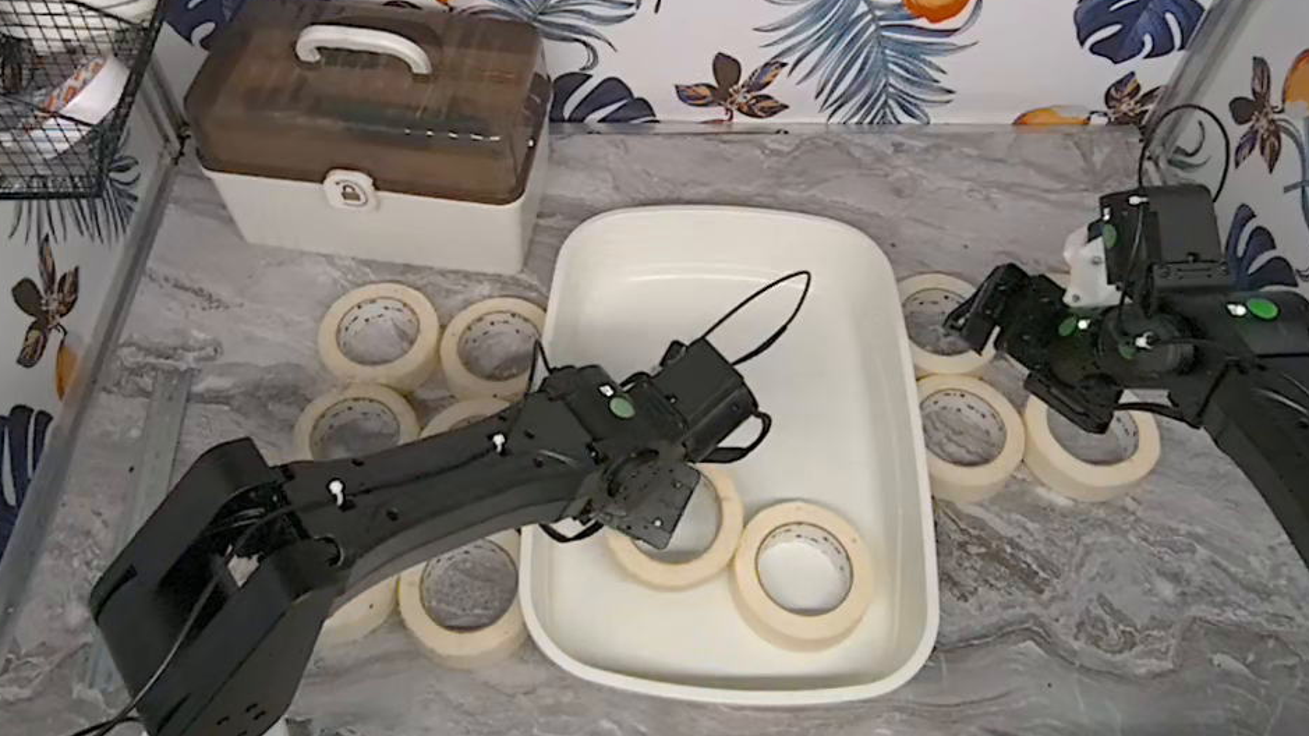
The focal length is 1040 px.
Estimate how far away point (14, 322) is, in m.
0.980
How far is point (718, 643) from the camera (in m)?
0.854
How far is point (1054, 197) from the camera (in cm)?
117.3
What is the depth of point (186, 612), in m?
0.475
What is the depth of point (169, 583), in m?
0.482
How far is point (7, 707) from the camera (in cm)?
82.9
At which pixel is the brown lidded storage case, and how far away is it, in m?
(338, 130), 0.996 m
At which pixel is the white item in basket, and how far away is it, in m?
(87, 23), 0.819 m
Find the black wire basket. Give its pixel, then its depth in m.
(2, 60), 0.951 m
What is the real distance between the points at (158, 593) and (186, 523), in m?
0.035
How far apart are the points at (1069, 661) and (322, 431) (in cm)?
67.1
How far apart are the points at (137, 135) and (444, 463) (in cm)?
87.3
